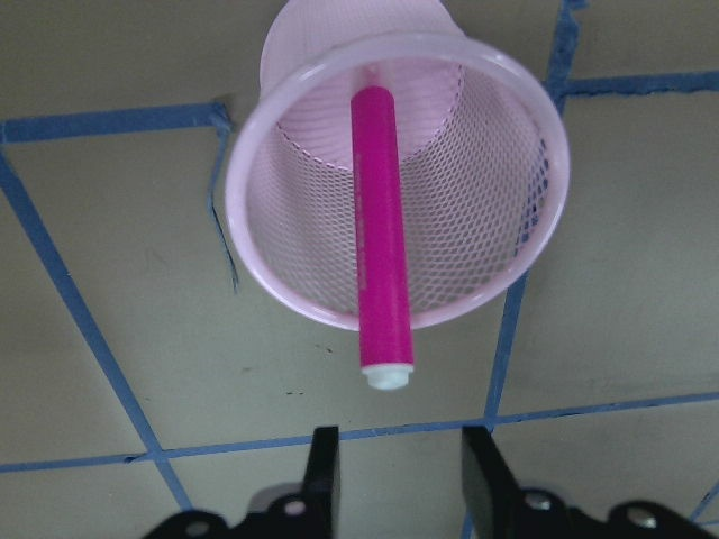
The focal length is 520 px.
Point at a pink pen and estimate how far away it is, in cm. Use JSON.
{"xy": [385, 331], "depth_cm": 14.8}
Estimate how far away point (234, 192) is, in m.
0.129
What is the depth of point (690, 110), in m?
0.235
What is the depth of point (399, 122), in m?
0.217
